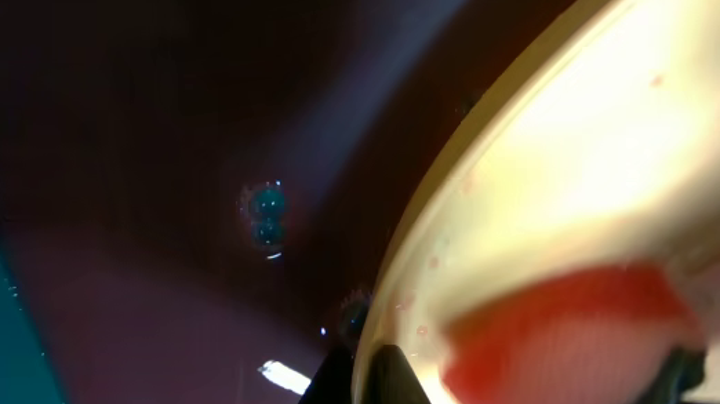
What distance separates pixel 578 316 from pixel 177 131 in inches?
3.68

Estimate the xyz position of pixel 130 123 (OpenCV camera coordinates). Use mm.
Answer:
(-33, -11, 65)

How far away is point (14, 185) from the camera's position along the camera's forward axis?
67mm

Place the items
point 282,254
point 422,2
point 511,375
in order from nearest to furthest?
point 422,2 → point 282,254 → point 511,375

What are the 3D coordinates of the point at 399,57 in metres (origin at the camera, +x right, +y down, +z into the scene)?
(0.006, -0.021, 0.065)

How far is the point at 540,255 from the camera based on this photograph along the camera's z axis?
104mm

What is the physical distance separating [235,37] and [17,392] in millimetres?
81

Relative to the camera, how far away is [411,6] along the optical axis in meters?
0.061

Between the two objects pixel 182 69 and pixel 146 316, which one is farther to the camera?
pixel 146 316

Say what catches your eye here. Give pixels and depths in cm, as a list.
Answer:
- tray floor (266, 207): 7.6 cm

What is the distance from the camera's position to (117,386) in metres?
0.095

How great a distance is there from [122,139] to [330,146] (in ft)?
0.101

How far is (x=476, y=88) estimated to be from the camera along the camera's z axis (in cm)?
7.4

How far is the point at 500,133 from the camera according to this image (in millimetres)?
86

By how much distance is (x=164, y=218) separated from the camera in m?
0.074

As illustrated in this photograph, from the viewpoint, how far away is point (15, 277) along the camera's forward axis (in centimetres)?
7.6

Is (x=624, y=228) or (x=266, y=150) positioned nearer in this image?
(x=266, y=150)

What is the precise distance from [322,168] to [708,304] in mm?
117
